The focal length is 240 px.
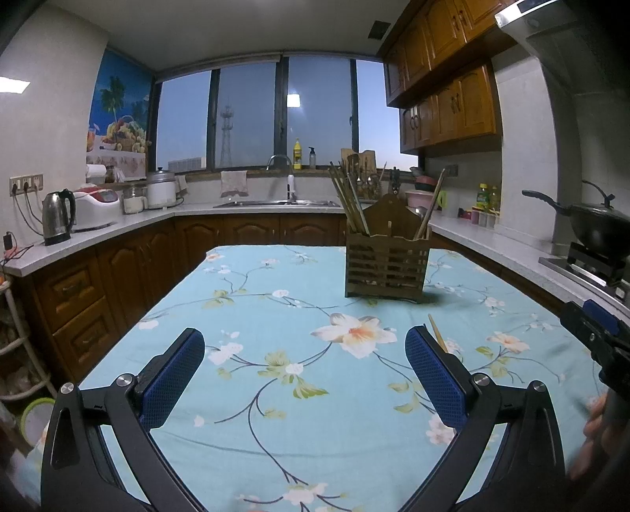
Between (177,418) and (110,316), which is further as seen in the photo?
(110,316)

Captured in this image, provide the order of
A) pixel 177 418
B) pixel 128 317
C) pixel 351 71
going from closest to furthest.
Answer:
pixel 177 418, pixel 128 317, pixel 351 71

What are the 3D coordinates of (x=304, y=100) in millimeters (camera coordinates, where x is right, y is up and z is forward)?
(16, 1432, 1869)

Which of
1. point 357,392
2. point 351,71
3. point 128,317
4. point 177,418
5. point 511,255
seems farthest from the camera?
point 351,71

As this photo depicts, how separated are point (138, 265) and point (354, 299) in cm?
115.8

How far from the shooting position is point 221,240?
147.0 centimetres

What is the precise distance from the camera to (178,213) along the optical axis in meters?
1.41

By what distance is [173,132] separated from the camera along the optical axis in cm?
191.1

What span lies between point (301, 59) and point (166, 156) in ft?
5.31

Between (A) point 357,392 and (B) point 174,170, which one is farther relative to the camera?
(B) point 174,170

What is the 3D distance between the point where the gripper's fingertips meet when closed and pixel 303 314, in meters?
0.25

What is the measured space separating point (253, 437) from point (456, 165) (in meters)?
1.94

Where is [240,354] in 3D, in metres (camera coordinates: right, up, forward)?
(-0.076, -0.116, 0.272)

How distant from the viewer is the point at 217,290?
1.463 feet

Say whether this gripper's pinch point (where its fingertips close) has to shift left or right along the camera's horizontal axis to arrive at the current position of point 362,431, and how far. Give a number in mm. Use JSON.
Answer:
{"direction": "right", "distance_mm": 52}

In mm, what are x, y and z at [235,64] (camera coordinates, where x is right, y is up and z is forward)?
(-643, 1849, 1702)

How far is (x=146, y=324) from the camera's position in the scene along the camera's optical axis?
12.12 inches

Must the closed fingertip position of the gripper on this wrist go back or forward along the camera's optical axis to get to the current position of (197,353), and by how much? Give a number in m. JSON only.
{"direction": "back", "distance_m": 0.033}

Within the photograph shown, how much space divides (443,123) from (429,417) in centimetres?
154.7

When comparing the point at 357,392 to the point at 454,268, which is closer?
the point at 357,392

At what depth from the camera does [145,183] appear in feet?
5.23

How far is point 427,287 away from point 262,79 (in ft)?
7.50

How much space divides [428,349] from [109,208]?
1.35m

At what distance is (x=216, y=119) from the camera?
6.244ft

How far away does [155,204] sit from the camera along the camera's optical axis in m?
1.59

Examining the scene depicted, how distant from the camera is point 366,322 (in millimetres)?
347

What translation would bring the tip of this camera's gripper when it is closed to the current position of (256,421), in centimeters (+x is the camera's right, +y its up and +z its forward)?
(-4.2, -11.1, 5.0)
